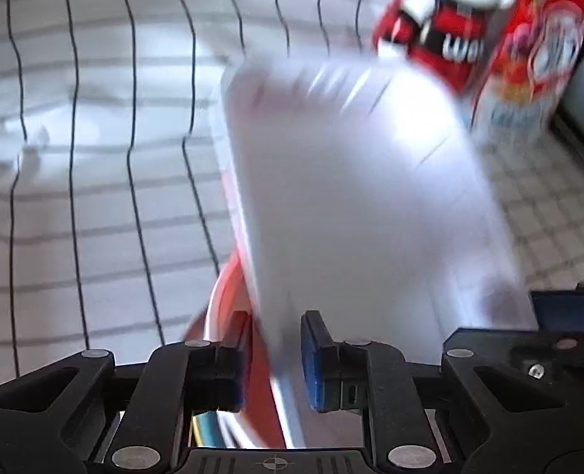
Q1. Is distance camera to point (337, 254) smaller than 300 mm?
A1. yes

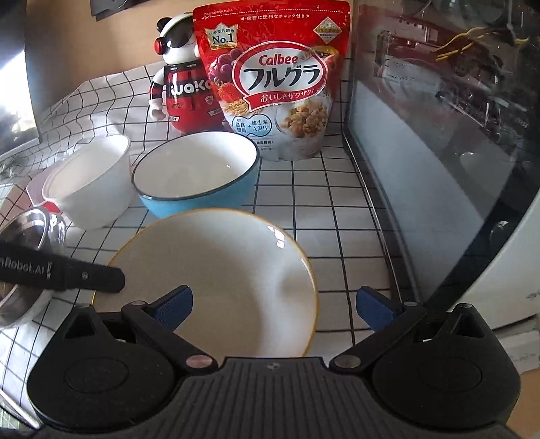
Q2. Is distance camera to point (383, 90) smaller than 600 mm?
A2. yes

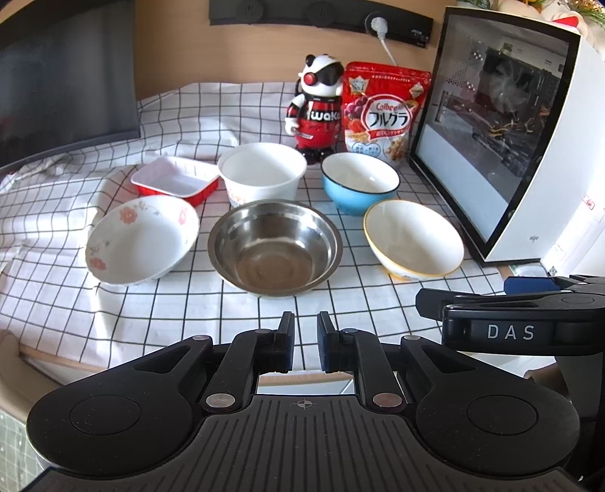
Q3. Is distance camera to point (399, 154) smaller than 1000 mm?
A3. yes

